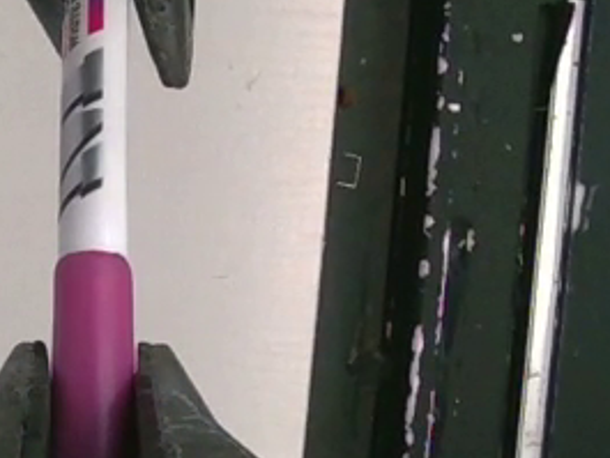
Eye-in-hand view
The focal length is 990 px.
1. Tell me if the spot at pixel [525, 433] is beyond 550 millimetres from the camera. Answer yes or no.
no
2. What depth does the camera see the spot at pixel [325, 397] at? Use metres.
About 0.406 metres from the camera.
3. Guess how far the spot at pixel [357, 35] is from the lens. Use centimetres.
The spot at pixel [357, 35] sits about 40.6 centimetres away.
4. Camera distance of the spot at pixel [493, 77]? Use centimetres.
Roughly 41.8 centimetres.
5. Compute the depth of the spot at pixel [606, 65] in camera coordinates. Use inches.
16.9 inches, roughly.
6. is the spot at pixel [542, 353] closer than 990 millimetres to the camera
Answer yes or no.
yes
